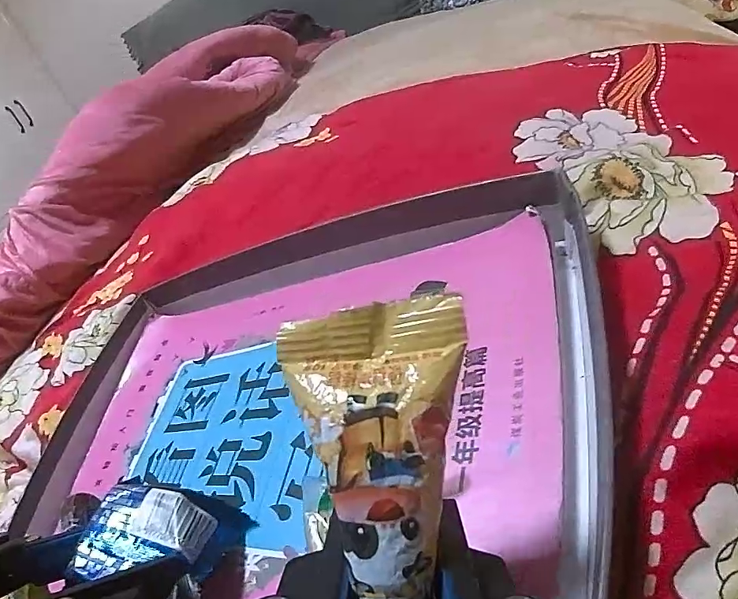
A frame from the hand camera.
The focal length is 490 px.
Input: Can you tell how far the point at (350, 287) is from the camera in metres? Return JSON.
Output: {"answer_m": 0.263}
Input: Can you tell how far the point at (635, 383) is from the camera in metres? Return JSON.
Output: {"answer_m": 0.135}
Input: Can you tell how far the point at (367, 593) is from the camera in metres? Return JSON.
Output: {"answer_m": 0.079}
Input: Can you tell how far the point at (54, 199) is from the camera in metres? Return JSON.
Output: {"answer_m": 0.668}
